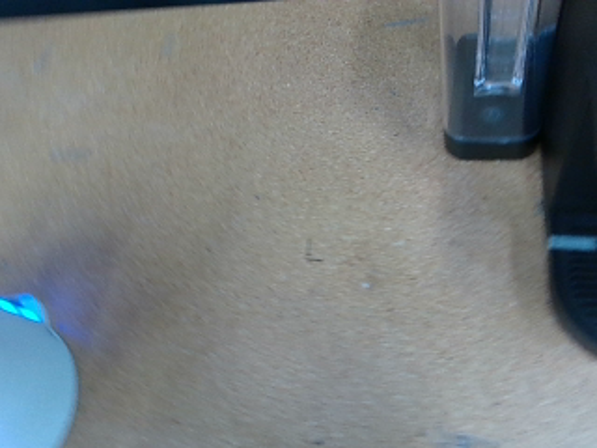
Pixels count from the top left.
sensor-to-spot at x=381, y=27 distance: 587 mm
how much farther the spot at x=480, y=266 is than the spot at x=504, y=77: 118 mm
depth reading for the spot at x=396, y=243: 481 mm
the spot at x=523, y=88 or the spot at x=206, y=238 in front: The spot at x=523, y=88
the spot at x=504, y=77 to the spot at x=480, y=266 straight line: 169 mm
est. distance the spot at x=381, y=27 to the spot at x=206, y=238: 280 mm
